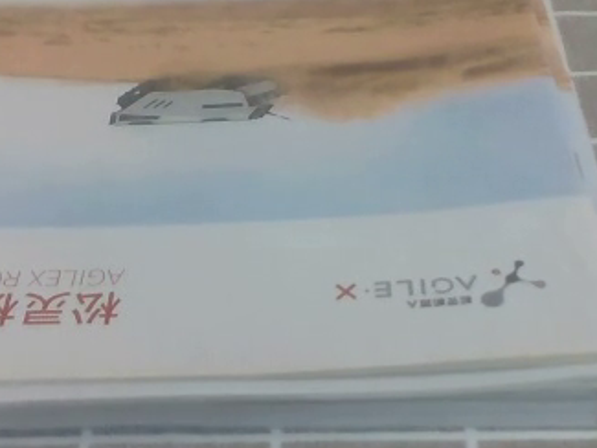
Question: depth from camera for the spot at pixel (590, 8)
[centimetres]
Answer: about 42.3 cm

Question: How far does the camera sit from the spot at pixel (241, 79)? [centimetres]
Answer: about 36.4 cm

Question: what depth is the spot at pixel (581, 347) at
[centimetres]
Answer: about 26.5 cm

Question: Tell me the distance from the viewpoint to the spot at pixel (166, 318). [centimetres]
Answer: about 28.3 cm

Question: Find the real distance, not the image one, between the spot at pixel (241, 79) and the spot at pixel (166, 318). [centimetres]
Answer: about 10.9 cm

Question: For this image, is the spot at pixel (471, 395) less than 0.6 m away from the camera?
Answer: yes

